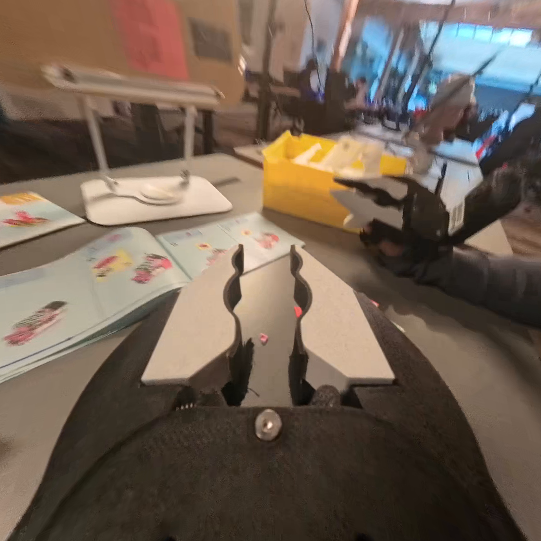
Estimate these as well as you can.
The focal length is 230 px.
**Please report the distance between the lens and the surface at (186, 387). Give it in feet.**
0.2 feet

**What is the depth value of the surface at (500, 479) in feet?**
0.6 feet

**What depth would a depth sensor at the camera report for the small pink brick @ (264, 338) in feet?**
0.8 feet

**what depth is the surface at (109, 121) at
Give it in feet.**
10.6 feet

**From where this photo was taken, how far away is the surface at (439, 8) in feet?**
13.0 feet

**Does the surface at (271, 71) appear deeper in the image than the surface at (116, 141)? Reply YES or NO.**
YES

